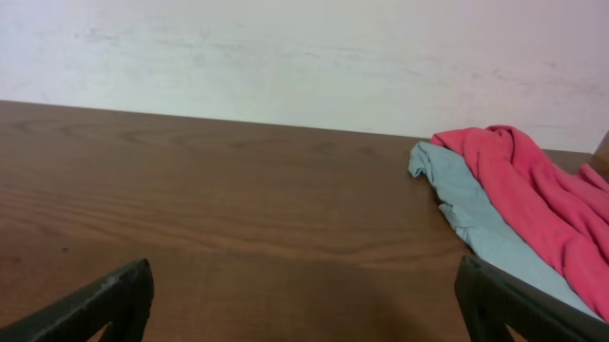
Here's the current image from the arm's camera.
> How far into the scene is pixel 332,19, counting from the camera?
0.509 meters
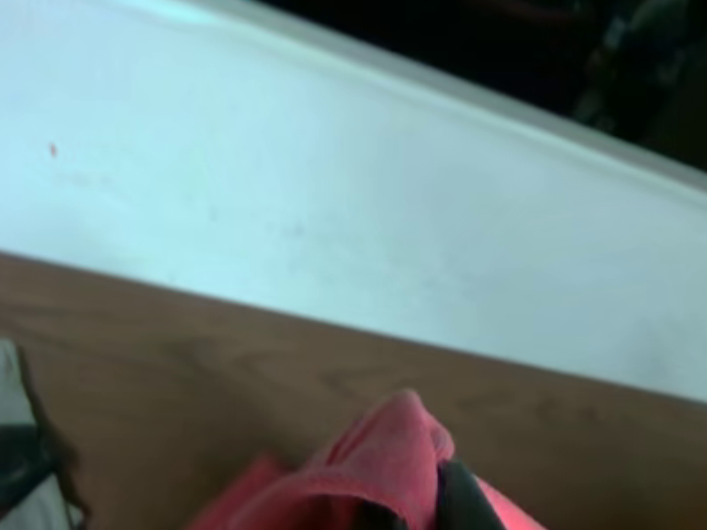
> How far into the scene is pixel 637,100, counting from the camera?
0.802 meters
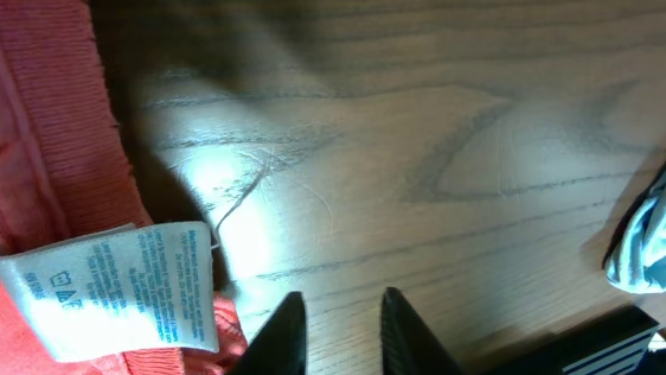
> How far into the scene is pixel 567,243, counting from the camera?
0.234 meters
